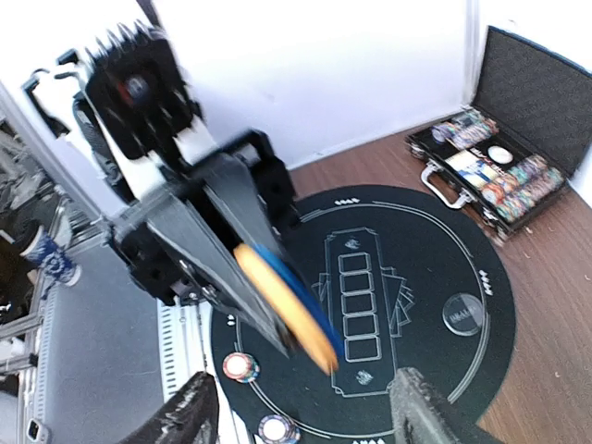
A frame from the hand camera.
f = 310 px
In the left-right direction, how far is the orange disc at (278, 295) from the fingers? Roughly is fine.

Maybe 8 millimeters to the left.

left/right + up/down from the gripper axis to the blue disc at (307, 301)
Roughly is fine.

Move 1 millimeter to the right and 22 millimeters up.

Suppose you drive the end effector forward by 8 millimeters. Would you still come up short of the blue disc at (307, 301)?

Yes.

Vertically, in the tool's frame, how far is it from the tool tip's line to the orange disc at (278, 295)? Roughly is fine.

Target offset 25 millimeters up.

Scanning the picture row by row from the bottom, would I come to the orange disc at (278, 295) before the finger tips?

No.

